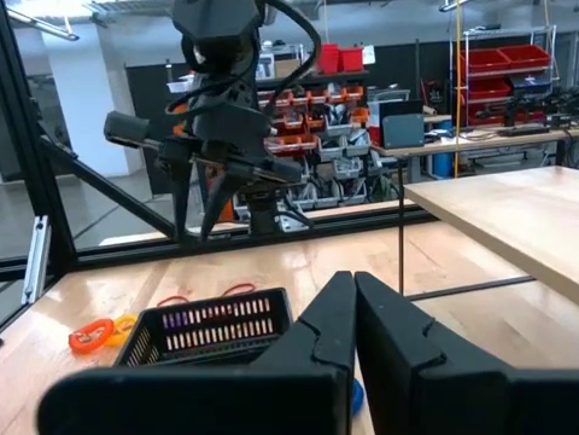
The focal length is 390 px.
Operator: 300 mm — is pixel (474, 313) closer than that to the camera?
A) No
B) Yes
Robot: A) No
Operator: Okay, pixel (41, 134) versus pixel (501, 373): which one's closer to the camera?
A) pixel (41, 134)
B) pixel (501, 373)
Robot: B) pixel (501, 373)
Operator: At what distance from the camera does pixel (87, 261) appear?
A) 409 mm
B) 718 mm
Robot: B) 718 mm
Operator: depth from camera for pixel (311, 119)
A) 2231 mm
B) 4369 mm
Robot: A) 2231 mm
Operator: What distance separates pixel (244, 401) from the camera?
A) 35 mm
B) 17 mm
C) 8 mm
D) 73 mm
Robot: A) 35 mm
Operator: Estimate the camera's range to pixel (345, 102).
A) 2219 mm
B) 3883 mm
Robot: A) 2219 mm
